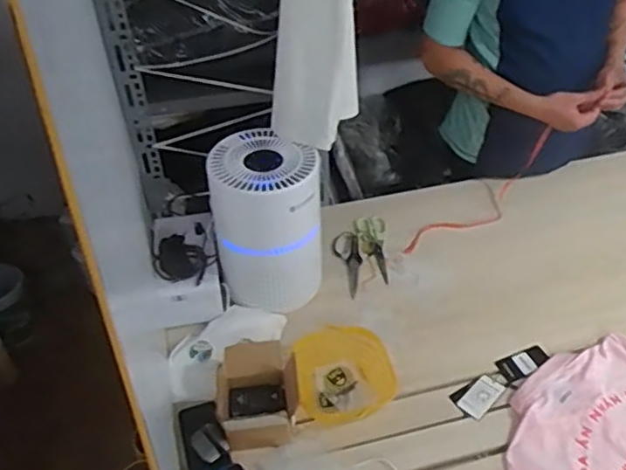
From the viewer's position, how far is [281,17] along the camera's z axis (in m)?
1.07

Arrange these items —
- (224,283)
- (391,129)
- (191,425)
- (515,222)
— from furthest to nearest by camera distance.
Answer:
(391,129)
(515,222)
(224,283)
(191,425)

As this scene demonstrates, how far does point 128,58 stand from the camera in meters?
1.13

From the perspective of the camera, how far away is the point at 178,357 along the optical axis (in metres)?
1.15

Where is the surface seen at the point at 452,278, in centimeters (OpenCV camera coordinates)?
(28.8, 8.9, 128.9)

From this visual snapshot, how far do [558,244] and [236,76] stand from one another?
0.78m

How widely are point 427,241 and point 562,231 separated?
1.044 feet

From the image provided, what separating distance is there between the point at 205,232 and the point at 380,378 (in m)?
0.45

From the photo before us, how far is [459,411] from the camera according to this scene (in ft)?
3.53

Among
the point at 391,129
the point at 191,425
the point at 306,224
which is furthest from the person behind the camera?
the point at 391,129

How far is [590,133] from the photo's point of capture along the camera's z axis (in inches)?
105.23

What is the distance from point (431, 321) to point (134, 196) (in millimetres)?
641

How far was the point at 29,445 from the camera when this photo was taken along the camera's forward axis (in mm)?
1786

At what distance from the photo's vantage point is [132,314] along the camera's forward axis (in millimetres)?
1149

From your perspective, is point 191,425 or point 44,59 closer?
point 191,425

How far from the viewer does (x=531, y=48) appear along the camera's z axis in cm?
143.1

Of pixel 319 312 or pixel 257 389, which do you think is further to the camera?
pixel 319 312

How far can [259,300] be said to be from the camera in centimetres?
125.9

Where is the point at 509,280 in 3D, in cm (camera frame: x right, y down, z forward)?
(40.4, 9.4, 128.3)

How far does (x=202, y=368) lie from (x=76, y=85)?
58.7 centimetres

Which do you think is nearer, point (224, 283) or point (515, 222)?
point (224, 283)

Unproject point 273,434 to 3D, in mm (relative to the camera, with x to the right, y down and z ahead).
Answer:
(-64, 328, 1038)

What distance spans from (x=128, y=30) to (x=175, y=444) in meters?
0.70
